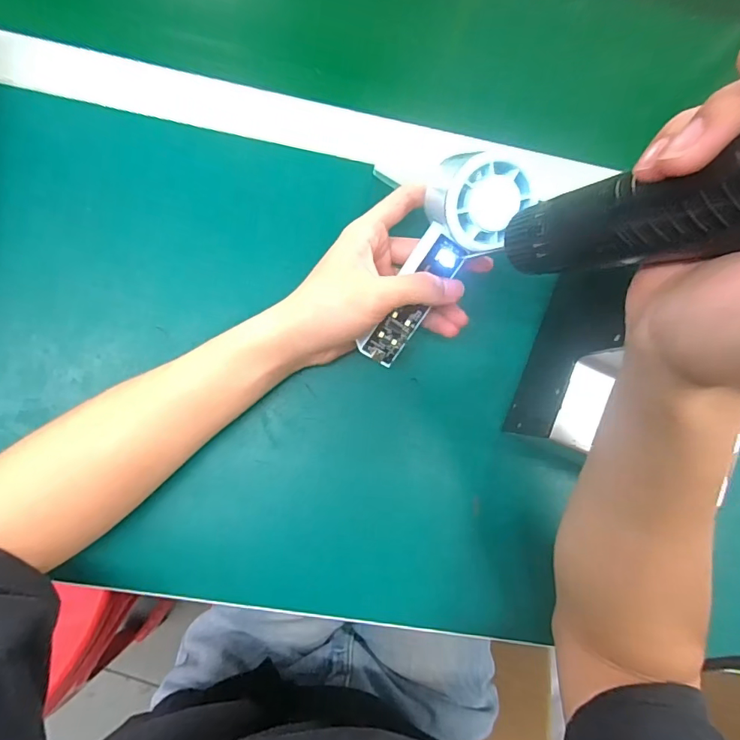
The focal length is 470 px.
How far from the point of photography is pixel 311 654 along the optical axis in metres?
0.463

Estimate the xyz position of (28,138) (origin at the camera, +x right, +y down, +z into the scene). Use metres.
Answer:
(-0.256, -0.174, 0.353)

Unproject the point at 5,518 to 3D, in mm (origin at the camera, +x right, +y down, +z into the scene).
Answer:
(-200, 82, 259)

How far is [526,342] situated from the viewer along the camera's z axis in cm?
37.1

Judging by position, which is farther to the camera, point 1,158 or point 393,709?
point 393,709

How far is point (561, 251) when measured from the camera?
0.666 ft

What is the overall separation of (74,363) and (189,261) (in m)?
0.111

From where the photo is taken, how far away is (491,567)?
36.2 cm

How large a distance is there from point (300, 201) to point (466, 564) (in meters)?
0.311

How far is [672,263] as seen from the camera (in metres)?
0.168

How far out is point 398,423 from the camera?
1.214 feet

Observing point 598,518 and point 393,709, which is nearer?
point 598,518

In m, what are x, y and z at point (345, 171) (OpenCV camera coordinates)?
(-0.019, -0.158, 0.375)

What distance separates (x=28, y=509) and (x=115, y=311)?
0.149 m

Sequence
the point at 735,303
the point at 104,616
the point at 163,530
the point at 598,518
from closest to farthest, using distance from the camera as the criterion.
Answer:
1. the point at 735,303
2. the point at 598,518
3. the point at 163,530
4. the point at 104,616

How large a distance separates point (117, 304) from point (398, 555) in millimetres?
283

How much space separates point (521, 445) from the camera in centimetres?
36.2

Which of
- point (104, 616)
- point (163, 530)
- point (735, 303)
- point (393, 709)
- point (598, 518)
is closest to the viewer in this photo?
point (735, 303)

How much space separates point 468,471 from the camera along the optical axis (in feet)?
1.205

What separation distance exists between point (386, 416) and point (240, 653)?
0.985 ft

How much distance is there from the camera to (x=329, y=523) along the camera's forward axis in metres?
0.354

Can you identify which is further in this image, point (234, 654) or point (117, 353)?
point (234, 654)

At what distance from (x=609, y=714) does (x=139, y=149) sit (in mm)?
485
